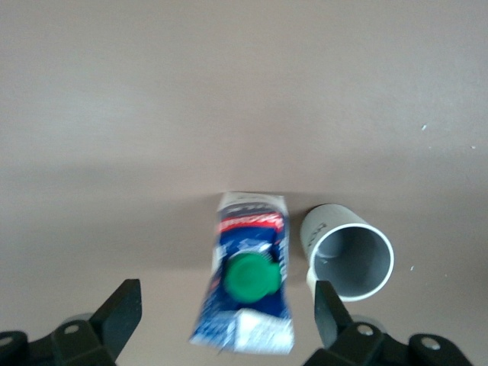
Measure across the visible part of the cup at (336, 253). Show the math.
Physical span: about 8.1 cm
Endpoints: (307, 258), (391, 244)
Apparent span = sqrt((391 - 307)^2 + (258 - 244)^2) = 85 px
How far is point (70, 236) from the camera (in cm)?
39.7
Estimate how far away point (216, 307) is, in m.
0.196
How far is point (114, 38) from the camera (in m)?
0.351
